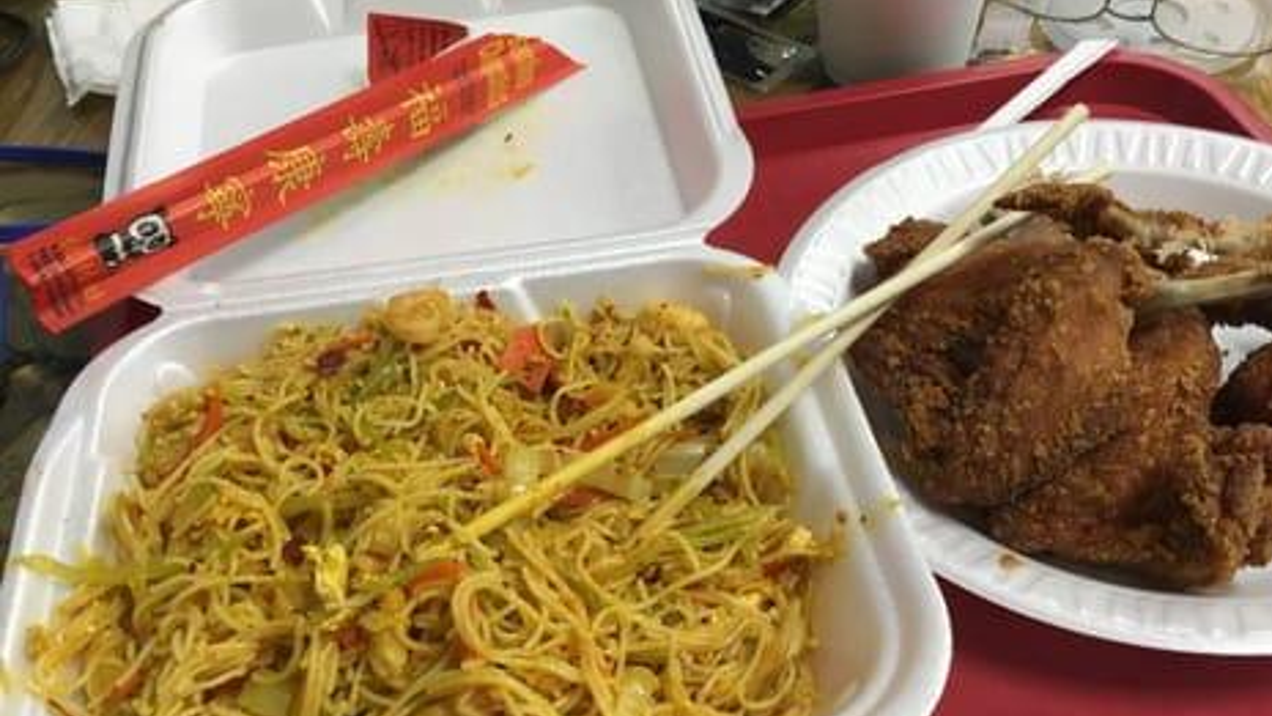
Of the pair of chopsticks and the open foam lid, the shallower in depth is the pair of chopsticks.
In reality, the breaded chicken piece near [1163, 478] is 6 cm wide.
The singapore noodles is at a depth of 45 cm.
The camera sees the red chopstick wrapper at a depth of 57 cm.
